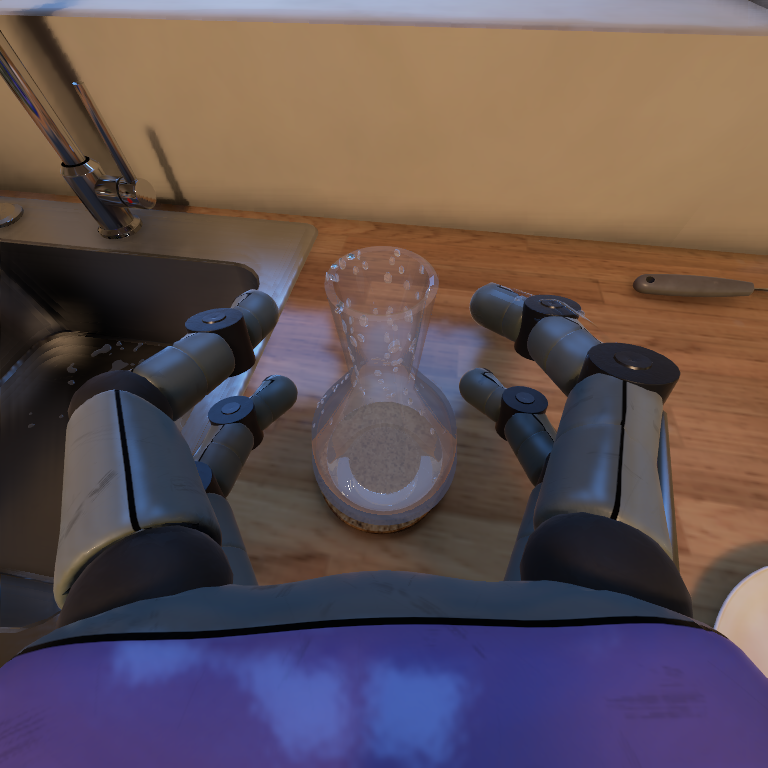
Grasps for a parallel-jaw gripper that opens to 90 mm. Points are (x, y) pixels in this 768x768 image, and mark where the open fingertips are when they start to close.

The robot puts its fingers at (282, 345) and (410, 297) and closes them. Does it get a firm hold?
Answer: Yes

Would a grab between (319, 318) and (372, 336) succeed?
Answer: Yes

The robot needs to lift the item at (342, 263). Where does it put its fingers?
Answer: [[324, 309], [378, 331]]

